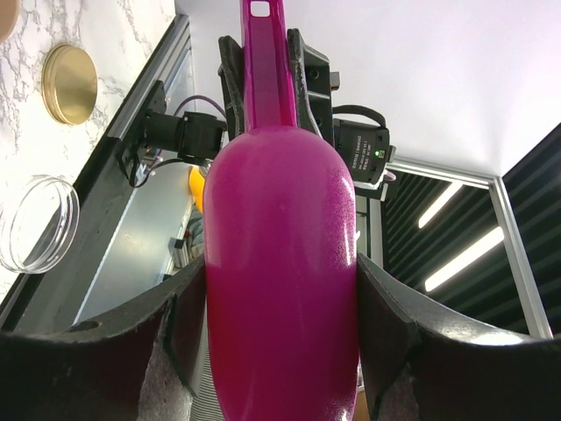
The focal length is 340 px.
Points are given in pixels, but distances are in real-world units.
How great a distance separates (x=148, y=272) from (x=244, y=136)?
2.488 feet

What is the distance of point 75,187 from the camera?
45.1cm

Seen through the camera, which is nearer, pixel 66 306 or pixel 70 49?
pixel 70 49

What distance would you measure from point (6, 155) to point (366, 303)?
35.4 centimetres

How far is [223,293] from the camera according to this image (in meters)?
0.11

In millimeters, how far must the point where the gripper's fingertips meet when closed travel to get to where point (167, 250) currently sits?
857

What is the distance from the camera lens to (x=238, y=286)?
10.8 cm

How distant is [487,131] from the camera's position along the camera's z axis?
909 mm

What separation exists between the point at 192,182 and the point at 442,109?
28.66 inches

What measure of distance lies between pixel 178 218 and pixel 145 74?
48.0 centimetres

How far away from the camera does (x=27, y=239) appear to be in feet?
1.18

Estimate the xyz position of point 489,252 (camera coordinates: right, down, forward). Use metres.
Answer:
(1.509, 0.299, 2.521)

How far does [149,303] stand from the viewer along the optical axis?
86 mm

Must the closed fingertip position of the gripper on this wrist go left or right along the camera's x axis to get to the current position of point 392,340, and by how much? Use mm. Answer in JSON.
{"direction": "right", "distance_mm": 27}

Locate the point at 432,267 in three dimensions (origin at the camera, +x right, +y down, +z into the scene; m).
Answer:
(1.317, 0.504, 3.066)

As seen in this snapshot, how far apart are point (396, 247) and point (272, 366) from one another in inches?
146.66

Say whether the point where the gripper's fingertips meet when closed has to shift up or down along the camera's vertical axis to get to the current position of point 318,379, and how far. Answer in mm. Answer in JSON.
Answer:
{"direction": "down", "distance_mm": 33}

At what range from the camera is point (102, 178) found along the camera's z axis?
493 millimetres

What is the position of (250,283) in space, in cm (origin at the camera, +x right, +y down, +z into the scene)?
(-1.1, 2.2, 10.7)

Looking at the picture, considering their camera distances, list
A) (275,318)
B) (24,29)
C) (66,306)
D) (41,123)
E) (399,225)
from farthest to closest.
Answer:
(399,225) → (66,306) → (41,123) → (24,29) → (275,318)

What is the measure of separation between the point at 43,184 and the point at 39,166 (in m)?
0.02

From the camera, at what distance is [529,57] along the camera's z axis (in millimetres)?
738

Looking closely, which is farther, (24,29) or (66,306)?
(66,306)

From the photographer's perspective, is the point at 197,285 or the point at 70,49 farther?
the point at 70,49

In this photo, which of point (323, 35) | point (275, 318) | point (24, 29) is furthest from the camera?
point (323, 35)

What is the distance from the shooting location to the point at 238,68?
15.5 centimetres

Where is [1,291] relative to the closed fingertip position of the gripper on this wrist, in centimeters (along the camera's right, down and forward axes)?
(-27.9, 6.0, 18.6)
